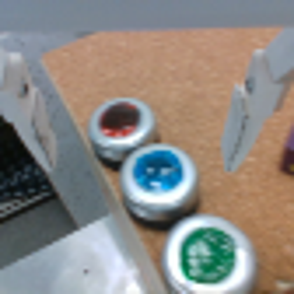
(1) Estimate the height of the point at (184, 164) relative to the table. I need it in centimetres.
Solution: 3.9
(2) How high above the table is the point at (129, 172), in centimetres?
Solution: 4.2
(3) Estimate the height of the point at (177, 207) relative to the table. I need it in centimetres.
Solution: 3.0
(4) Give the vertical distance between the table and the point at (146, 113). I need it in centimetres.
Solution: 3.7
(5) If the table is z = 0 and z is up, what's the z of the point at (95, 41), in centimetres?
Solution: 0.0
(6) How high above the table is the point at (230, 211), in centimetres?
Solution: 0.0
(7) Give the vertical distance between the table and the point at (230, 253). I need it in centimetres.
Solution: 4.0
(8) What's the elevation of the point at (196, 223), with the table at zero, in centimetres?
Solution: 3.7
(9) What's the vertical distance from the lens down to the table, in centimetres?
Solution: 29.3
